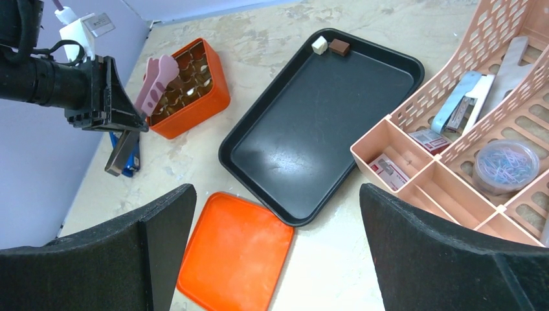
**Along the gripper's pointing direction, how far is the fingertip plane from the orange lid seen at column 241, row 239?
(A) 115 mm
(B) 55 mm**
A

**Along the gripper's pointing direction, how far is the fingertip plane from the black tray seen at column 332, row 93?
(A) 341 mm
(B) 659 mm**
A

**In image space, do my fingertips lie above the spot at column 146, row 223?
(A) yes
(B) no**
A

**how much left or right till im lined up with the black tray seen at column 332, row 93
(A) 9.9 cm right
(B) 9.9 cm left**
A

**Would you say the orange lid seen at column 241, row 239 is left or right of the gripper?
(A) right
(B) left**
B

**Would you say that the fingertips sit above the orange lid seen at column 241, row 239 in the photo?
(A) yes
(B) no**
A

